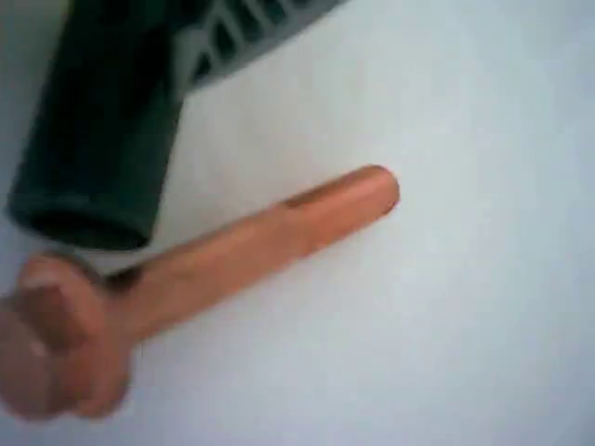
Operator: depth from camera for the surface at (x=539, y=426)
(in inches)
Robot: 5.1 inches
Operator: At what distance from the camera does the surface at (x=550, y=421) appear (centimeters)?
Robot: 12.8 centimeters
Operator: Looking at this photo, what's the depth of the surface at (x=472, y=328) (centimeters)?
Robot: 13.1 centimeters
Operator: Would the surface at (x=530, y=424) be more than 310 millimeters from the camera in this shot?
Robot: No
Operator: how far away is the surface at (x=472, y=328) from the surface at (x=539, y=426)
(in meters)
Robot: 0.035 meters
